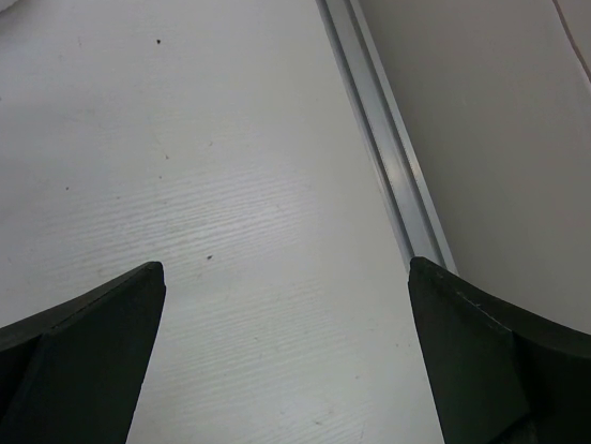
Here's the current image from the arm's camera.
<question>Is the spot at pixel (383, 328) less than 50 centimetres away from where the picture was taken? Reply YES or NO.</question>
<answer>YES.</answer>
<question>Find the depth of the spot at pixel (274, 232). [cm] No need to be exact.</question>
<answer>35 centimetres.</answer>
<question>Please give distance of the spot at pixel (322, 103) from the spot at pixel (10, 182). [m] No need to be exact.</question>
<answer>0.26 metres.</answer>
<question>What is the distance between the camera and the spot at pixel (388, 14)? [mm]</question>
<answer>443 millimetres.</answer>
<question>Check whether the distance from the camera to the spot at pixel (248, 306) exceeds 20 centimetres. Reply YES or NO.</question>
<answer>YES.</answer>
